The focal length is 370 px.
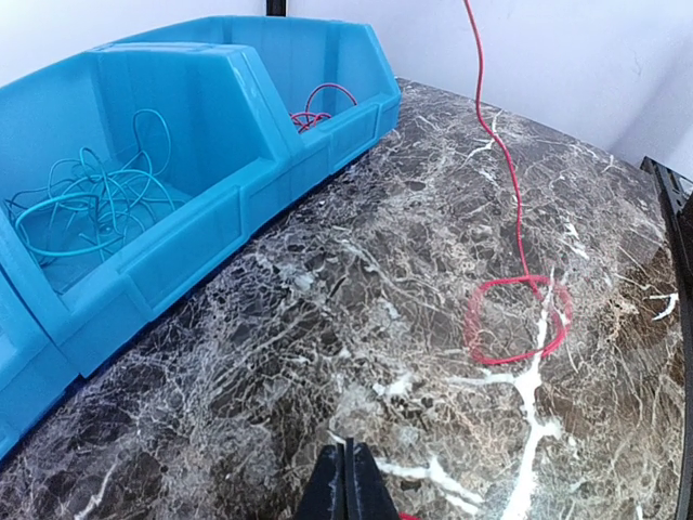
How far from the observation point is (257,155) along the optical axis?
0.20 metres

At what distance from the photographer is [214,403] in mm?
152

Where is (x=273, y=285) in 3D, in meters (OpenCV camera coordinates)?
(-0.036, 0.013, 0.205)

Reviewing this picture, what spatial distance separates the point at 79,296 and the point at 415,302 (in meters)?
0.16

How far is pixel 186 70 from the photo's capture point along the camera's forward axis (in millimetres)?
188

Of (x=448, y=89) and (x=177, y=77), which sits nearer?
(x=177, y=77)

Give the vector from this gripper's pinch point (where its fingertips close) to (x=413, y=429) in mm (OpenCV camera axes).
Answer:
(30, 18, 55)

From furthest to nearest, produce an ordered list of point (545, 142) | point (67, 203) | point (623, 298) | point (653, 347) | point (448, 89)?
point (448, 89)
point (545, 142)
point (67, 203)
point (623, 298)
point (653, 347)

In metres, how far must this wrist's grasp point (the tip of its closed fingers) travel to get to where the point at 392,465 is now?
0.06

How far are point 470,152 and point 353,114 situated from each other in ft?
0.49

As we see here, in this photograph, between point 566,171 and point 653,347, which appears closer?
point 653,347

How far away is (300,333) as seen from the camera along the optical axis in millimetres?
183

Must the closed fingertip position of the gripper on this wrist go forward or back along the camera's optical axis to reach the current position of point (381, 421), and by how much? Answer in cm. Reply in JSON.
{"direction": "forward", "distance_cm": 5.7}

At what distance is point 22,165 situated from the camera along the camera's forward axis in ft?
0.75

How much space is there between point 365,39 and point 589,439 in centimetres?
31.7

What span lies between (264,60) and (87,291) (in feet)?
0.99

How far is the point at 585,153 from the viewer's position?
381mm

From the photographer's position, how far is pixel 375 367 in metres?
0.17

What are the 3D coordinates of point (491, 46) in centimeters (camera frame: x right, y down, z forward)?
(23.9, -33.5, 47.8)

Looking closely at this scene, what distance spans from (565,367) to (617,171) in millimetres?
333

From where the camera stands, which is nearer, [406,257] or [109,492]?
[109,492]

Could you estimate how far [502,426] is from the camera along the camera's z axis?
14.7cm

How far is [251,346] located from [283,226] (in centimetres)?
9.4

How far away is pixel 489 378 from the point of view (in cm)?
16.5

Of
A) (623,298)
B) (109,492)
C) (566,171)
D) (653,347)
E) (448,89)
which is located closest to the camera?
(109,492)

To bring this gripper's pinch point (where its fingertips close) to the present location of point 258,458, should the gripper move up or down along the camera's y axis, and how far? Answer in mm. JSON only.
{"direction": "down", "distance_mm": 26}

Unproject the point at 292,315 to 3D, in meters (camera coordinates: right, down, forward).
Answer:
(-0.023, 0.028, 0.190)
